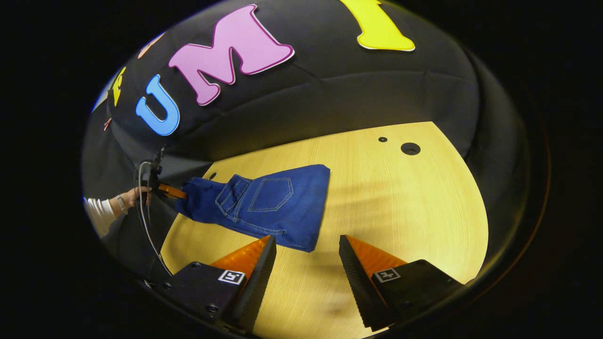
The range from the camera to the spot at (396, 163) is 0.311 m.
Of the spot at (363, 246) and the spot at (374, 79), the shallower in depth is the spot at (363, 246).
The spot at (214, 244) is at a depth of 0.361 m.
When the spot at (324, 196) and the spot at (387, 244) are compared by distance to the camera, the closer is the spot at (387, 244).
Relative to the camera, the spot at (329, 197) sits at a depth of 0.335 m.
